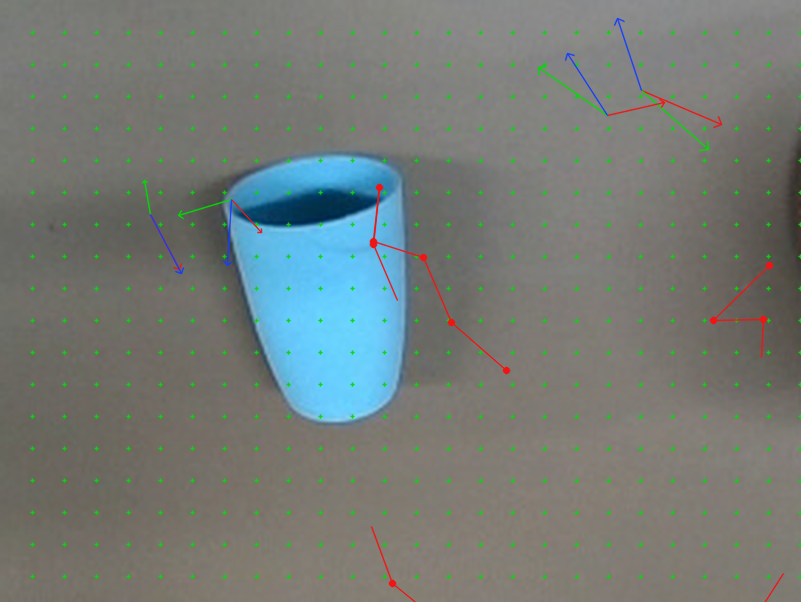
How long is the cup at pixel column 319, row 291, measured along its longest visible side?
Approximately 12.1 cm.
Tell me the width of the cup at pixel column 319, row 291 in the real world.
Somewhere near 7.1 cm.
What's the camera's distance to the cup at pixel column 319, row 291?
45.7 cm, roughly.
